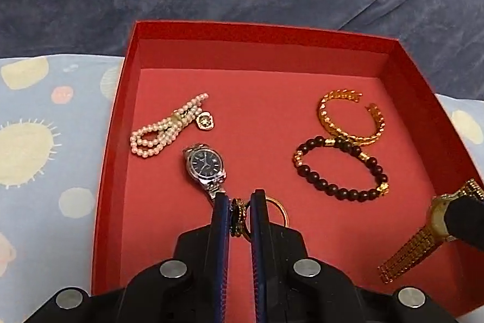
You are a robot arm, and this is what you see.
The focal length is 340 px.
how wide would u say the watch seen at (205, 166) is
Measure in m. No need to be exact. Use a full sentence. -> To grasp the watch seen at (205, 166), the gripper must open about 0.03 m.
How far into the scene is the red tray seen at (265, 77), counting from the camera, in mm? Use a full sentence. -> Along the camera's viewing axis, the red tray seen at (265, 77) is 298 mm out.
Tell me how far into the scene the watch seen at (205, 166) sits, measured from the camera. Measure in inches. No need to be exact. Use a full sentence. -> The camera sees the watch seen at (205, 166) at a depth of 8 in.
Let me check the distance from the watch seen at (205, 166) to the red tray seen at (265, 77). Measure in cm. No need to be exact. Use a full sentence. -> Taking depth into account, the watch seen at (205, 166) and the red tray seen at (265, 77) are 12 cm apart.
